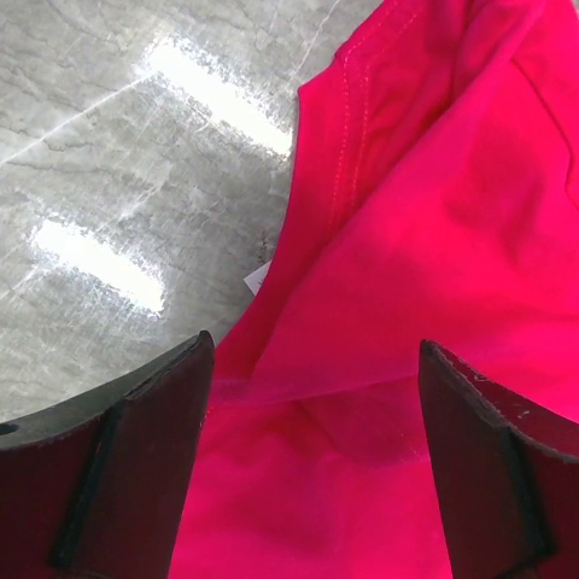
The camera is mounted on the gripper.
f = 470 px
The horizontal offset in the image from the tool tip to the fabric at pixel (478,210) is 6.6 cm to the right.
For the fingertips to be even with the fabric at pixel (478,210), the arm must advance 7.4 cm.
